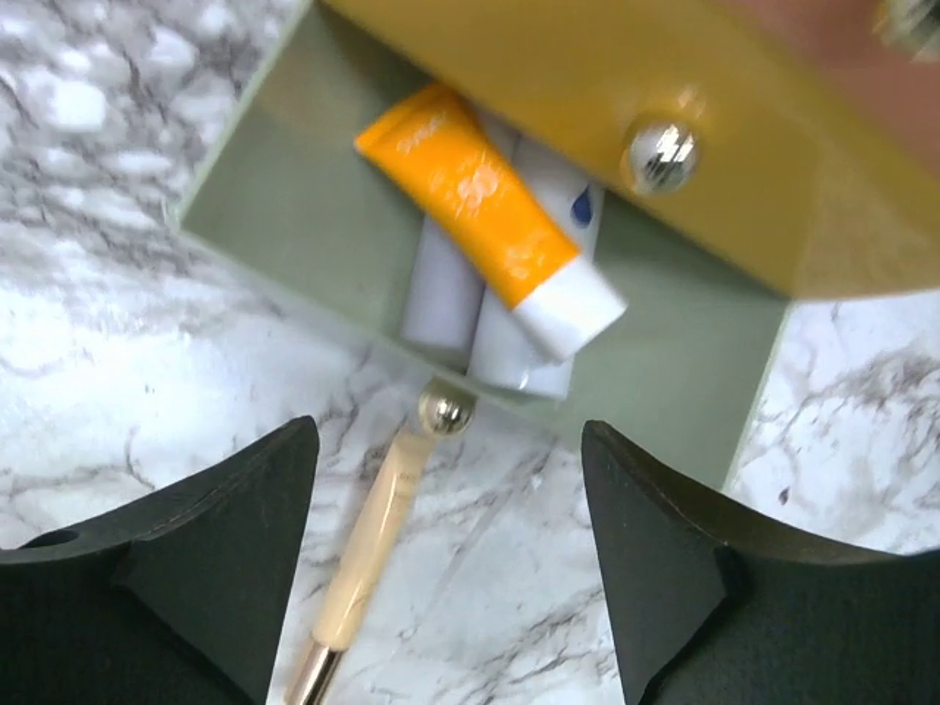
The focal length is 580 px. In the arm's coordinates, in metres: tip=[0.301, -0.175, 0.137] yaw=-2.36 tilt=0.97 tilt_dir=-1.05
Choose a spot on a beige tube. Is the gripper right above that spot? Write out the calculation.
Beige tube: at (367, 544)
Spot straight below the gripper: (364, 412)
Error right in the picture: about 0.000 m
Error up in the picture: about -0.057 m
Picture right, in the arm's axes = (cos(yaw), sin(yaw)) = (cos(-2.36), sin(-2.36)) = (-0.710, -0.704)
Picture up, in the arm's axes = (-sin(yaw), cos(yaw)) = (0.704, -0.710)
Move = error right * picture right + error up * picture up = 0.000 * (-0.710, -0.704) + (-0.057) * (0.704, -0.710) = (-0.040, 0.040) m
Target = tip + move = (0.301, -0.175) + (-0.040, 0.040) = (0.261, -0.135) m
Distance to move = sqrt((-0.040)^2 + 0.040^2) = 0.057 m
Lined up (within 0.02 m)? 0.057 >= 0.02, so no
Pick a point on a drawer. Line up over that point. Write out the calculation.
Drawer: at (294, 206)
Spot straight below the gripper: (364, 412)
Error right in the picture: about -0.036 m
Error up in the picture: about 0.076 m
Picture right, in the arm's axes = (cos(yaw), sin(yaw)) = (cos(-2.36), sin(-2.36)) = (-0.710, -0.704)
Picture up, in the arm's axes = (-sin(yaw), cos(yaw)) = (0.704, -0.710)
Move = error right * picture right + error up * picture up = -0.036 * (-0.710, -0.704) + 0.076 * (0.704, -0.710) = (0.079, -0.029) m
Target = tip + move = (0.301, -0.175) + (0.079, -0.029) = (0.380, -0.204) m
Distance to move = sqrt(0.079^2 + (-0.029)^2) = 0.084 m
Lined up to begin with (within 0.02 m)? 0.084 >= 0.02, so no
